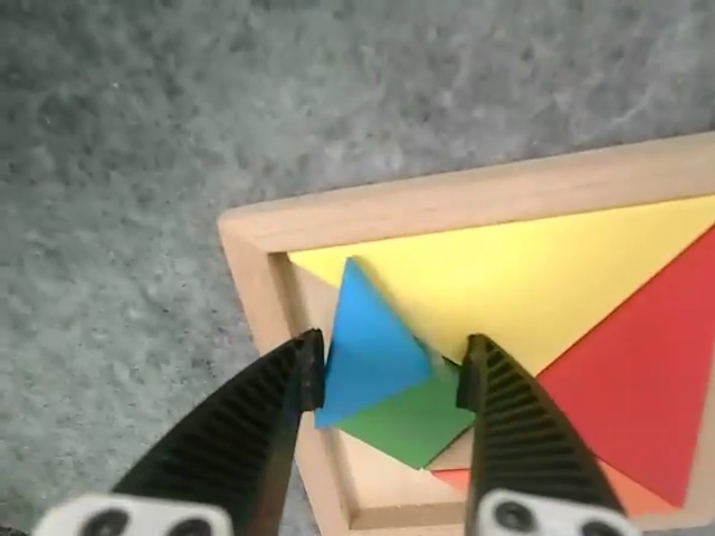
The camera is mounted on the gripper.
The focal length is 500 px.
Operator: Can you tell how far the blue triangle seen at (363, 347) is from the camera? Report lengths in cm. Answer in JSON.
Robot: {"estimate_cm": 11.9}
Operator: Can you tell how far pixel (130, 459) is from the camera? Report lengths in cm. Answer in JSON.
Robot: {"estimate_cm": 16.6}
Operator: Can you tell how far pixel (160, 146) is from the camera? Report lengths in cm. Answer in JSON.
Robot: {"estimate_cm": 11.5}
Operator: Can you tell how far pixel (550, 457) is from the camera? Report lengths in cm. Answer in JSON.
Robot: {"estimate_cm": 8.6}
Operator: Can you tell how far pixel (530, 472) is from the camera? Report lengths in cm. Answer in JSON.
Robot: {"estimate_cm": 8.3}
Operator: Can you tell how far pixel (257, 108) is from the camera? Report lengths in cm. Answer in JSON.
Robot: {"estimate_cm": 11.0}
